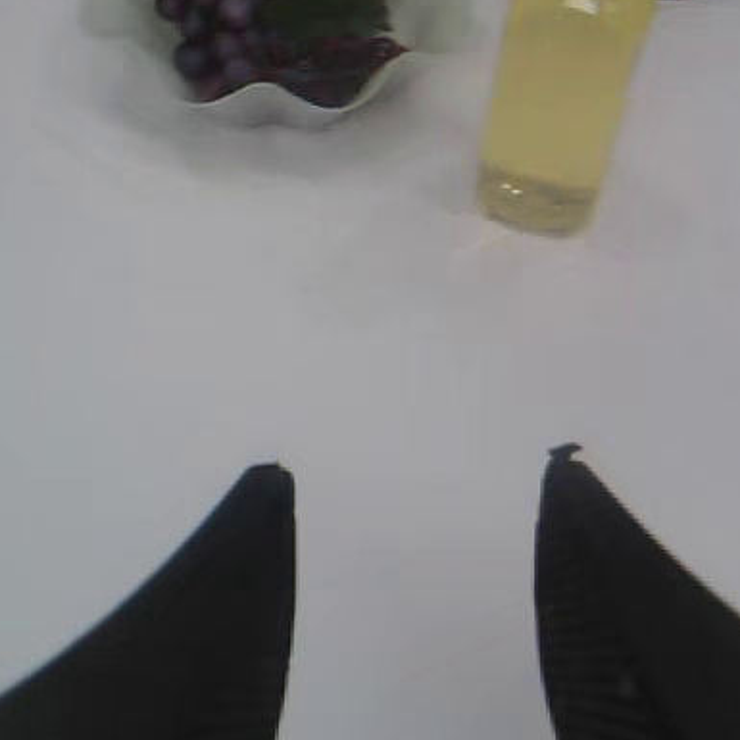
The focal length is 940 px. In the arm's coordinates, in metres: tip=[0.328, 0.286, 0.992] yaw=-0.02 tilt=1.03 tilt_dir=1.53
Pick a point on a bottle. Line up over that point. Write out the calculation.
Bottle: at (566, 81)
Going straight down, the gripper lands: below the image
Offset right in the image: about 0.070 m
Offset up in the image: about 0.262 m
Image right, in the arm's axes = (cos(yaw), sin(yaw)) = (cos(-0.02), sin(-0.02)) = (1.000, -0.020)
Image up, in the arm's axes = (-sin(yaw), cos(yaw)) = (0.020, 1.000)
Move = offset right * image right + offset up * image up = 0.070 * (1.000, -0.020) + 0.262 * (0.020, 1.000) = (0.075, 0.261) m
Goal = tip + move = (0.328, 0.286) + (0.075, 0.261) = (0.403, 0.547) m
Length of the move = sqrt(0.075^2 + 0.261^2) = 0.272 m
Lined up before the move (within 0.02 m)? 0.272 >= 0.02, so no
